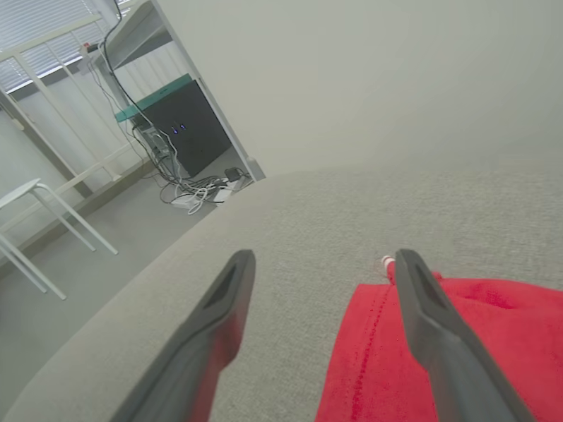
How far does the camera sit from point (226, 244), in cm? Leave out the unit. 43.4
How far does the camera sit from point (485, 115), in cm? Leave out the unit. 58.3
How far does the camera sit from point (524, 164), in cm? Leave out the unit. 28.6
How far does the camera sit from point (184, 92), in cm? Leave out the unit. 195.4
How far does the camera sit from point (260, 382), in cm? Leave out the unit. 22.3
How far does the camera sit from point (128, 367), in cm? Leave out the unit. 32.1
